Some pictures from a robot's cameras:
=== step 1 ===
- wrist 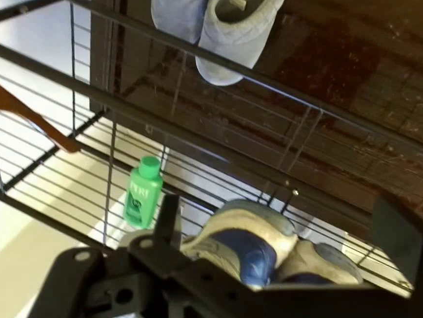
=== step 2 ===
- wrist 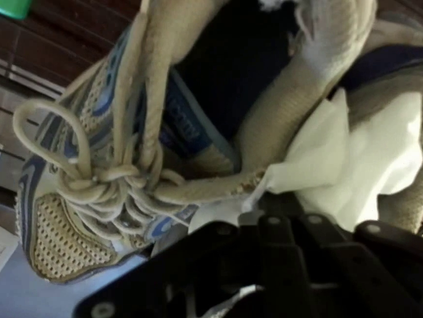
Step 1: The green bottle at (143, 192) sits 40 cm from the camera.
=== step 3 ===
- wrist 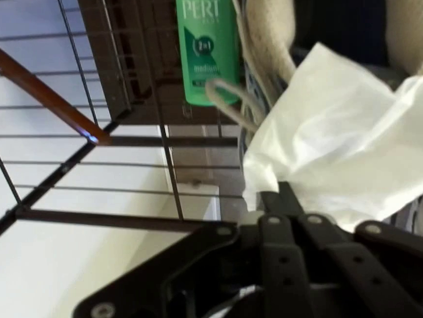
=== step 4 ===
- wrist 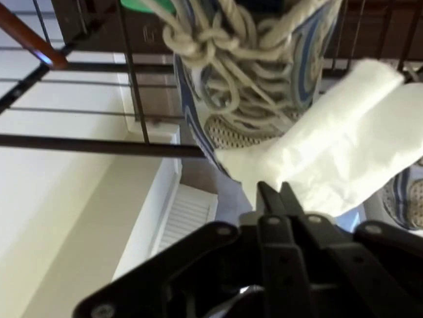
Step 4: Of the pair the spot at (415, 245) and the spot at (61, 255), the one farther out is the spot at (61, 255).
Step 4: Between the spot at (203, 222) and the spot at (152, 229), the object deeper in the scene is the spot at (203, 222).
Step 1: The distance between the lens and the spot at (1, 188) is 57 cm.
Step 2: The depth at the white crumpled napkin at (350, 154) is 15 cm.
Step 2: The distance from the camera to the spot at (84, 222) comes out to 20 cm.
